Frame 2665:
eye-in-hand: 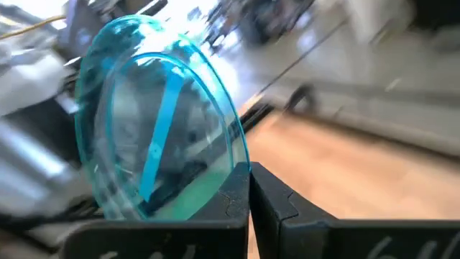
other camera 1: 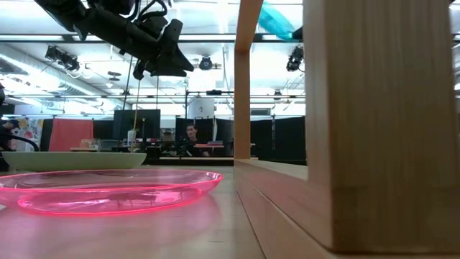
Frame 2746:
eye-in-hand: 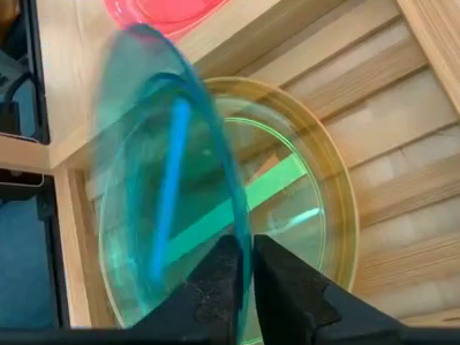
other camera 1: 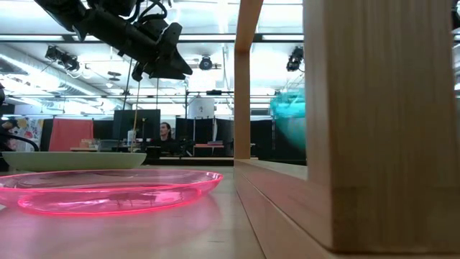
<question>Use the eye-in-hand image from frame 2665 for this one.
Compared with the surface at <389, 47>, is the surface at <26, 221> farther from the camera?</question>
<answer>no</answer>
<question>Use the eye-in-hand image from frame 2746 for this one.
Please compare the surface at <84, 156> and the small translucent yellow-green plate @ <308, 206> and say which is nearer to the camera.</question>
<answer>Out of the surface at <84, 156> and the small translucent yellow-green plate @ <308, 206>, closest to the camera is the small translucent yellow-green plate @ <308, 206>.</answer>
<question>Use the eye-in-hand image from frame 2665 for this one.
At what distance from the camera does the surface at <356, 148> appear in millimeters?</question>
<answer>The surface at <356, 148> appears at a camera distance of 447 millimetres.</answer>
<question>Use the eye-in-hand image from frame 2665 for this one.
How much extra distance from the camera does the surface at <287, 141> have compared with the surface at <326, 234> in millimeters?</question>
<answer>Relative to the surface at <326, 234>, the surface at <287, 141> is further back by 547 millimetres.</answer>
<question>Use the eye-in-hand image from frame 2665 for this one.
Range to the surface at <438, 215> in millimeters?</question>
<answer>The depth of the surface at <438, 215> is 297 millimetres.</answer>
